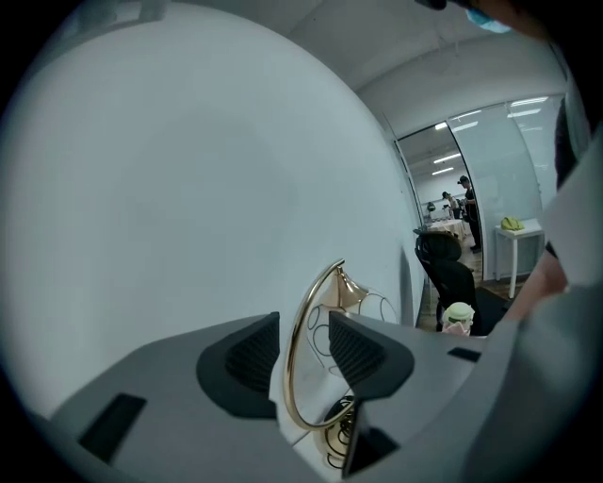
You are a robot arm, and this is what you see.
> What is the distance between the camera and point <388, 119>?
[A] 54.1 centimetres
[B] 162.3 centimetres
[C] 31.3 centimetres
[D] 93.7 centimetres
B
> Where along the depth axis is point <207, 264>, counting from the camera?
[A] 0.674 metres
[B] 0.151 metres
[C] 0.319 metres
B
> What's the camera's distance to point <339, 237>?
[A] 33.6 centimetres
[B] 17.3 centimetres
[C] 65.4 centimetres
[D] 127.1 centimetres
A
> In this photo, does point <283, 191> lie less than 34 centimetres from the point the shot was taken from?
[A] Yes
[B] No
A
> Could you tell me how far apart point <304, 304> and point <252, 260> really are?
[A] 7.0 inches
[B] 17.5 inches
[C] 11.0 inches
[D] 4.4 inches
D
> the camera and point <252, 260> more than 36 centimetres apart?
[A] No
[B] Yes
A
